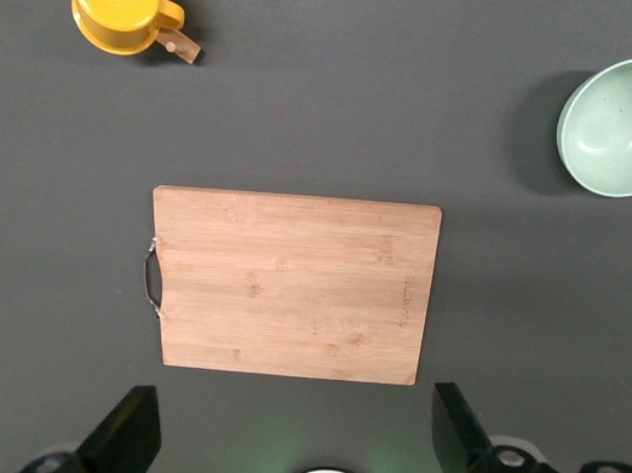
Q1. In terms of depth, which comes first from the camera: the surface at (630, 113) or the surface at (431, 327)?
A1. the surface at (630, 113)

Q2. Where along the depth axis is the surface at (526, 47), counting from the camera (cm)?
A2. around 48.2 cm

Q3. Would you say the surface at (85, 358) sits under 30 cm away from the camera?
A3. no

Q4. Depth estimate for the surface at (289, 307), please. (in cm)
A4. around 58.0 cm

Q5. What distance separates the surface at (400, 404) from the camera (cm)?
A5. around 62.9 cm

Q6. What's the depth to the surface at (481, 296) (cm)?
A6. around 57.2 cm

Q7. Report the point-to-point distance between the surface at (400, 404) and the surface at (526, 47). (in cm)
A7. around 46.1 cm

